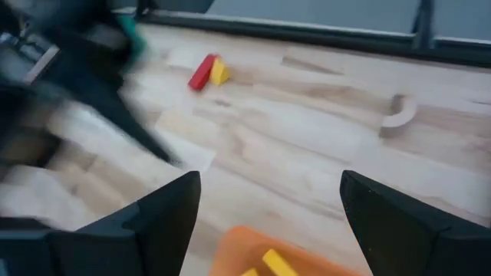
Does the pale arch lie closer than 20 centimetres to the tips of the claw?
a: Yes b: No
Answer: b: No
